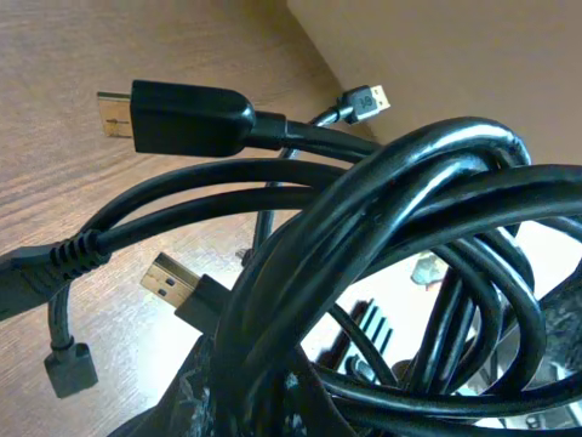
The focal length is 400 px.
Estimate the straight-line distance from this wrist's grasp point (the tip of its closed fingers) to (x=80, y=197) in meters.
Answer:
0.320

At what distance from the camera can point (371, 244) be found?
0.076m

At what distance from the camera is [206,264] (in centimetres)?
42.2

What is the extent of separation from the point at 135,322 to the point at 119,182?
0.139 m

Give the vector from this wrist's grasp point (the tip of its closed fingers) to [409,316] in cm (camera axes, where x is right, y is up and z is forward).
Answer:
(20.2, -12.7, 56.9)

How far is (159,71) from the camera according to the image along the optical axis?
0.481 metres

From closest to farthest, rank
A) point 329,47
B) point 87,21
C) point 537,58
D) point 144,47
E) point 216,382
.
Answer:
point 216,382 < point 87,21 < point 144,47 < point 537,58 < point 329,47

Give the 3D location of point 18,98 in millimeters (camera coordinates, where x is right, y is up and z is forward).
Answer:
(-253, 111, 342)

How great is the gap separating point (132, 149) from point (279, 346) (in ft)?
1.264

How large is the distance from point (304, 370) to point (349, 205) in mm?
32

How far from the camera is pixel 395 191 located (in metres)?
0.080

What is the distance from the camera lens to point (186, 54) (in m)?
0.528

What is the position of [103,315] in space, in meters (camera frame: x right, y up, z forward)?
(-0.161, -0.083, 0.324)

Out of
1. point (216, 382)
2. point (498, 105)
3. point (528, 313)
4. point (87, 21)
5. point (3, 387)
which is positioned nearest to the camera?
point (216, 382)

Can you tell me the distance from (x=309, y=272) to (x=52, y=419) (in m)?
0.298

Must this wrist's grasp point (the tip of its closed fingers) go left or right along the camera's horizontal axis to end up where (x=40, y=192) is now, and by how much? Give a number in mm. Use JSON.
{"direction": "left", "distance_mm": 210}

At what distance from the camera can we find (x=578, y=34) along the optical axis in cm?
62.2

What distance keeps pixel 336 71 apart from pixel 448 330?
0.787 meters

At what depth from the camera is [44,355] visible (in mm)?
283

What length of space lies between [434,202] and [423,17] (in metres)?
0.743

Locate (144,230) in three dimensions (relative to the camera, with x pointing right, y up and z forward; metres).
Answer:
(-0.039, -0.003, 0.101)

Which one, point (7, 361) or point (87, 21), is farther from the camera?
point (87, 21)

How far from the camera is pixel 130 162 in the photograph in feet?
1.315

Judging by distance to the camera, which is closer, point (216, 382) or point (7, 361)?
point (216, 382)

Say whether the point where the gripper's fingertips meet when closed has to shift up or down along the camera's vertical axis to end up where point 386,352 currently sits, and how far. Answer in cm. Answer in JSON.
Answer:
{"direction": "down", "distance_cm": 16.0}

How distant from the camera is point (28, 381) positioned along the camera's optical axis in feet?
0.882

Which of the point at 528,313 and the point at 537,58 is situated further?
the point at 537,58
